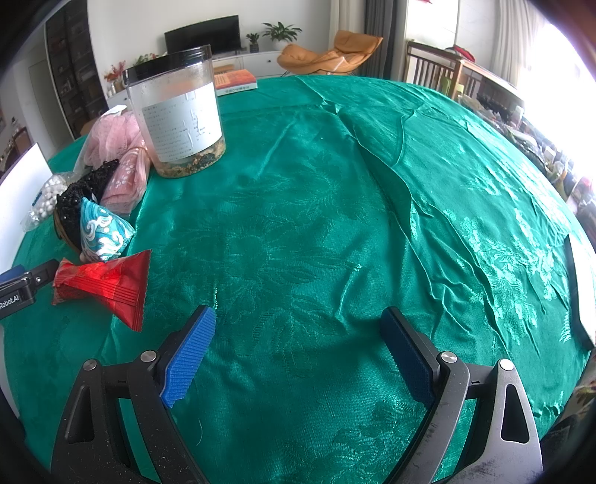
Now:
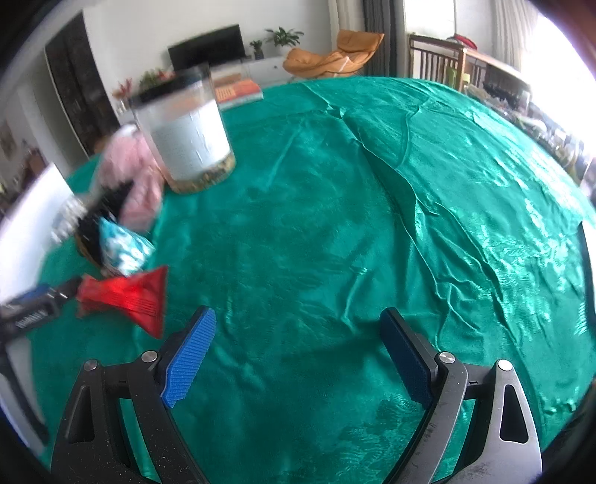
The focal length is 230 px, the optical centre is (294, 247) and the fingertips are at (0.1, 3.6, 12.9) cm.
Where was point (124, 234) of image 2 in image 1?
[106, 217]
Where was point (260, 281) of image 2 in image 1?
[249, 273]
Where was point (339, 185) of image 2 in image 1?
[333, 180]
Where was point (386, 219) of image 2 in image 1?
[381, 217]
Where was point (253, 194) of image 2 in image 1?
[243, 182]
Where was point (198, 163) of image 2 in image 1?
[188, 146]
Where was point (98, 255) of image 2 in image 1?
[78, 237]
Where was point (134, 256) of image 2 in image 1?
[115, 240]
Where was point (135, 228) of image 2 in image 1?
[117, 210]
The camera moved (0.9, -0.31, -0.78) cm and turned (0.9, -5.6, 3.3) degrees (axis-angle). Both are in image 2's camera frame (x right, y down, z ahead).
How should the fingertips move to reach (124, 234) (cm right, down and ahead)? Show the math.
Same point in image 1: (106, 217)
Lens distortion: too large to triangulate
Depth ~ 14.2 cm
Right of the camera ~ -13.2 cm
Down from the camera ~ -1.0 cm
From the fingertips = (right, down, depth) - fingertips = (-13.2, -1.0, 14.2) - (0.1, 3.6, 12.9) = (-13.3, -4.6, 1.3) cm
Between the fingers? no
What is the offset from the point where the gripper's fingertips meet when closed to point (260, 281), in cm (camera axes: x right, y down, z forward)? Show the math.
Same point in image 1: (249, 273)
Lens distortion: small
Without the rotation = (249, 273) rotated by (-0.9, 5.6, -3.3) degrees = (274, 278)
Shift in x = 274 - 260 = 14 px
Pixels from centre = 274 - 294 = -20 px
Depth = (focal length * move right - pixels from centre * move ahead) / shift = (230 * 0.9 - (-20) * (-0.78)) / 14 = (207 - 15.6) / 14 = 191.4 / 14 = 13.7 cm
Right of the camera = (x - centre x) * depth / focal length = (260 - 294) * 13.7 / 230 = -2.0 cm
Down from the camera = (y - centre y) * depth / focal length = (281 - 247) * 13.7 / 230 = 2.0 cm
From the fingertips = (right, down, depth) - fingertips = (-2.0, 2.0, 13.7) - (0.1, 3.6, 12.9) = (-2.1, -1.6, 0.8) cm
Between the fingers? maybe
